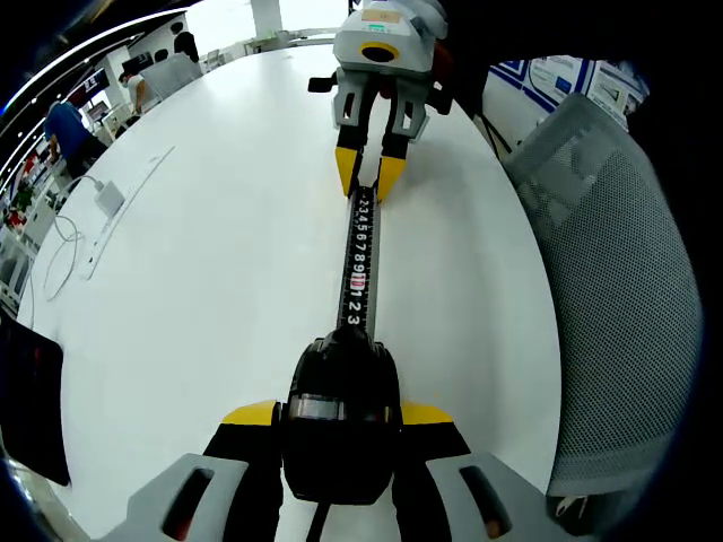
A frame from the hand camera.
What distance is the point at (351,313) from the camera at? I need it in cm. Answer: 17.1 centimeters
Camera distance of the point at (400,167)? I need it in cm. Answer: 18.6 centimeters
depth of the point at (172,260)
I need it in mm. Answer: 200 millimeters
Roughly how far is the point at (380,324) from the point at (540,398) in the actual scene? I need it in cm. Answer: 16.3 centimeters
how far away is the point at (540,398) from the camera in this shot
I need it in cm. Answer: 14.1 centimeters
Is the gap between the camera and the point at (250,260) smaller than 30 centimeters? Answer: yes
